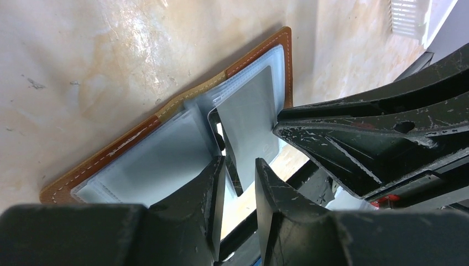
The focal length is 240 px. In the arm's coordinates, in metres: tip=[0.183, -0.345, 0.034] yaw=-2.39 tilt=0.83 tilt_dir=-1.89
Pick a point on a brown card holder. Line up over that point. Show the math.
Brown card holder: pixel (54, 194)
Spot straight below the gripper: (228, 157)
Gap right in the picture ≈ -0.088 m
Gap up in the picture ≈ 0.020 m (as if seen from straight overhead; perspective puts the point's pixel below the landing spot)
Picture right, in the arm's axes = (cos(yaw), sin(yaw)) = (cos(-2.39), sin(-2.39)) = (-0.731, -0.683)
Picture up, in the arm's axes = (-sin(yaw), cos(yaw)) = (0.683, -0.731)
Move = gap right × picture right + gap up × picture up = -0.088 × (-0.731, -0.683) + 0.020 × (0.683, -0.731) = (0.078, 0.045) m
New position = tip + move = (0.183, -0.345) + (0.078, 0.045) = (0.261, -0.300) m
Length of the move = √(0.078² + 0.045²) = 0.090 m
Lined up before moving (within 0.02 m)? 0.090 ≥ 0.02, so no
